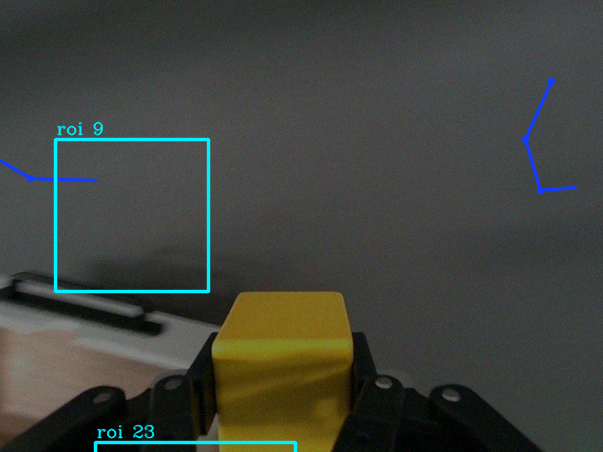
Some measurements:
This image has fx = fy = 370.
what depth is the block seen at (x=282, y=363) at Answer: The z-distance from the camera to the block seen at (x=282, y=363) is 12.7 centimeters.
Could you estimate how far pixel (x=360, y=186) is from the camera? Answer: Pixel (x=360, y=186) has a depth from the camera of 46.7 centimeters.
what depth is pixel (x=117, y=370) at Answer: Relative to the camera, pixel (x=117, y=370) sits at a depth of 43.2 centimeters.
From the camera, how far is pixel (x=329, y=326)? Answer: Pixel (x=329, y=326) has a depth from the camera of 14.1 centimeters.
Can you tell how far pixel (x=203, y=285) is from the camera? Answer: Measured from the camera, pixel (x=203, y=285) is 52.4 centimeters away.
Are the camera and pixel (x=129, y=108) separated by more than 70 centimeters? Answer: No
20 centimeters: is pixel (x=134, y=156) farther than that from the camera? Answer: Yes
